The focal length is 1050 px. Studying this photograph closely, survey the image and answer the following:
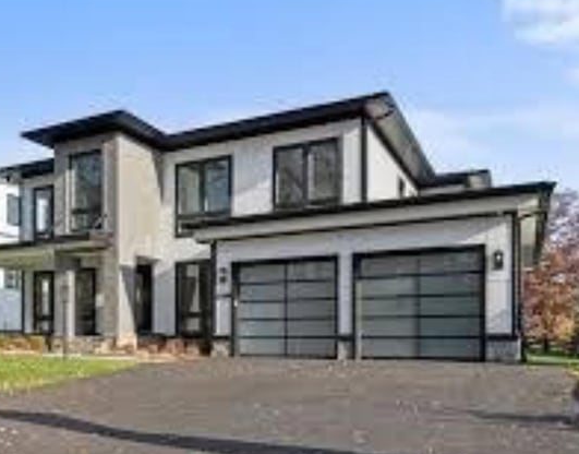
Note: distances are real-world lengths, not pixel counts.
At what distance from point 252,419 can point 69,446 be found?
2.81 m

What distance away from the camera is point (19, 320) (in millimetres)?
47784

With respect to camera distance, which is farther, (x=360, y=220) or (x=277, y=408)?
(x=360, y=220)

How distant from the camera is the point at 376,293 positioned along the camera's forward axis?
2628cm

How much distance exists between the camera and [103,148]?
31330 mm

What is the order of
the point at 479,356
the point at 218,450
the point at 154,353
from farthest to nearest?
the point at 154,353 > the point at 479,356 > the point at 218,450

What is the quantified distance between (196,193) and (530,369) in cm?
1403

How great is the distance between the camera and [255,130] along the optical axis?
3051 cm

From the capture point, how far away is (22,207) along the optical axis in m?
38.6

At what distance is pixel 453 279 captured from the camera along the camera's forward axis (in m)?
25.0

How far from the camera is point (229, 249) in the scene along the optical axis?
28653mm

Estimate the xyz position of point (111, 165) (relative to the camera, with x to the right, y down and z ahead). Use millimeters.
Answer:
(-5278, -1830, 31028)

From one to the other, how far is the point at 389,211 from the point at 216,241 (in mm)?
5694

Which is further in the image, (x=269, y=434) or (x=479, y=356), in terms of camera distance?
(x=479, y=356)

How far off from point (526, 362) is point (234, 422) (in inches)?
493

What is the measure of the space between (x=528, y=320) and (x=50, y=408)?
107 ft

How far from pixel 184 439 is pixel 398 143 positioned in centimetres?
2266

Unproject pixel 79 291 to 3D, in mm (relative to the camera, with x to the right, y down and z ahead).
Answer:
(-6648, 2050, 33025)

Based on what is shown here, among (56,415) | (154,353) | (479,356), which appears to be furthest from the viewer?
(154,353)

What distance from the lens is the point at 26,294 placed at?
37.3 m

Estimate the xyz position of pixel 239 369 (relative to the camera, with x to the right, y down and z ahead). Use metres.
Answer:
(-1.04, 2.95, 21.78)

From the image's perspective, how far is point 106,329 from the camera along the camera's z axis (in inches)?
1207

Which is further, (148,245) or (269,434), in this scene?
(148,245)
